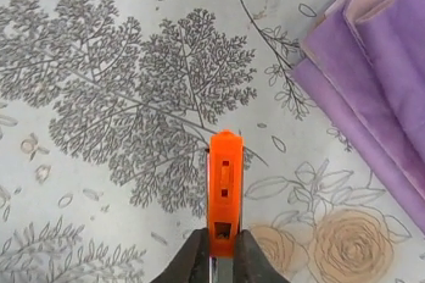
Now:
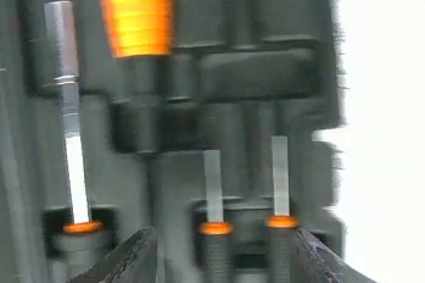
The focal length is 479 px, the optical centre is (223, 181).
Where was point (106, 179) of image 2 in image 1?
out of view
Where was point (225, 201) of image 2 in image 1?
out of view
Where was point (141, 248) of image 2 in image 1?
on the gripper
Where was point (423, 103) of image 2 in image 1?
out of view
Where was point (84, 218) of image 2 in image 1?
out of view
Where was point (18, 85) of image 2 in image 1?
out of view
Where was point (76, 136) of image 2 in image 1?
out of view
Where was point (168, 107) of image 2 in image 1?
out of view
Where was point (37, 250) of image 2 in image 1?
out of view
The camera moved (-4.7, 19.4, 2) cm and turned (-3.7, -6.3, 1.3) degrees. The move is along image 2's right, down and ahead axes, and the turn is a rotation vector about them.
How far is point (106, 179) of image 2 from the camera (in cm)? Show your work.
Same point in image 1: out of view, so can't triangulate
Estimated depth ≈ 21.8 cm
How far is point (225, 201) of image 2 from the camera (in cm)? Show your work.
Same point in image 1: out of view, so can't triangulate
Estimated depth ≈ 21.5 cm
